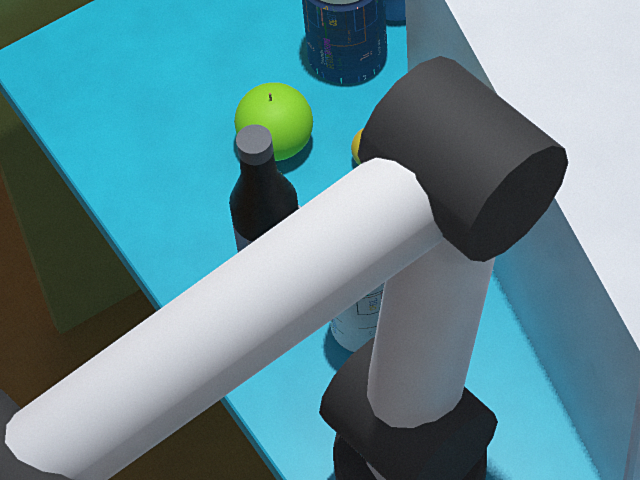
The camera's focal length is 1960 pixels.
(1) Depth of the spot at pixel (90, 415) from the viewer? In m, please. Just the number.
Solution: 1.39
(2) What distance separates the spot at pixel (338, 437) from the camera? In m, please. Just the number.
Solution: 1.70
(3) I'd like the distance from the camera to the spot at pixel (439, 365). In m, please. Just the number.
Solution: 1.52
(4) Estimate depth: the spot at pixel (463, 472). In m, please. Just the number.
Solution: 1.65
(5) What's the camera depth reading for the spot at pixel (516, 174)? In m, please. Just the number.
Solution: 1.33
